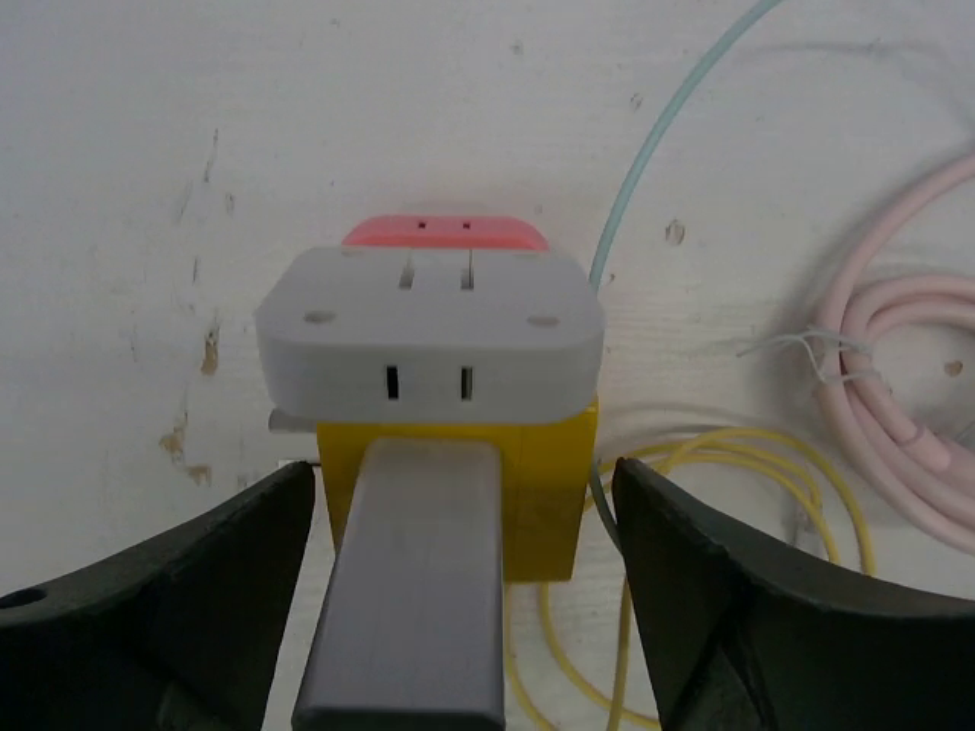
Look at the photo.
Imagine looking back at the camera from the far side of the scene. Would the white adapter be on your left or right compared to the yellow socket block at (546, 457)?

right

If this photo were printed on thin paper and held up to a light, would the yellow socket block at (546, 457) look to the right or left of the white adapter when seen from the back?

left

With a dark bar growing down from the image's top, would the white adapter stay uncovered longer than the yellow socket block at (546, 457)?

no

